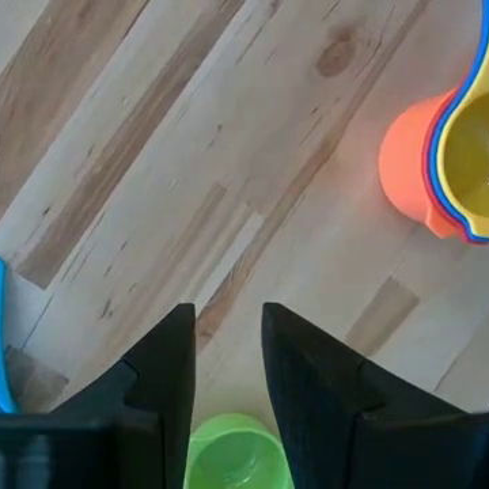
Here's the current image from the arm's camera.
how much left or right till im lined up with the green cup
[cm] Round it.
right by 2 cm
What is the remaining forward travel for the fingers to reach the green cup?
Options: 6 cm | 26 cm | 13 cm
13 cm
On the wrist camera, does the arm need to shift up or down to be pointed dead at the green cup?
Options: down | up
down
